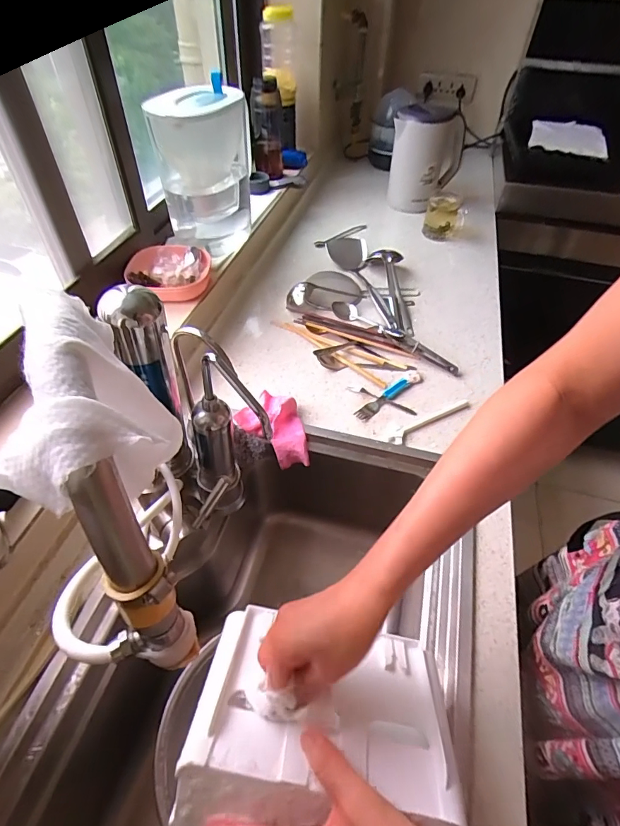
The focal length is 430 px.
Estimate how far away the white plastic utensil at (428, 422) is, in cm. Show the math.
Opposite edges: (390, 443), (468, 401)
True size ≈ 14.6 cm
Size in pixels = √((468 − 390)² + (443 − 401)²) = 89 px
Distance from the camera = focal length × true size ÷ size in pixels = 430 × 14.6 ÷ 89 = 70.5 cm
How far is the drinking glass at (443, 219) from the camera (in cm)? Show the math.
Opposite edges: (443, 192), (443, 241)
True size ≈ 12.8 cm
Size in pixels = 241 − 192 = 49 px
Distance from the camera = focal length × true size ÷ size in pixels = 430 × 12.8 ÷ 49 = 112.3 cm
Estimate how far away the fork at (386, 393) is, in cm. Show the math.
Opposite edges: (359, 420), (419, 373)
True size ≈ 13.0 cm
Size in pixels = √((419 − 359)² + (420 − 373)²) = 76 px
Distance from the camera = focal length × true size ÷ size in pixels = 430 × 13.0 ÷ 76 = 73.6 cm
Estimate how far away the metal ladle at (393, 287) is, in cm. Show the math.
Opposite edges: (374, 251), (412, 336)
True size ≈ 19.8 cm
Size in pixels = √((412 − 374)² + (336 − 251)²) = 93 px
Distance from the camera = focal length × true size ÷ size in pixels = 430 × 19.8 ÷ 93 = 91.5 cm
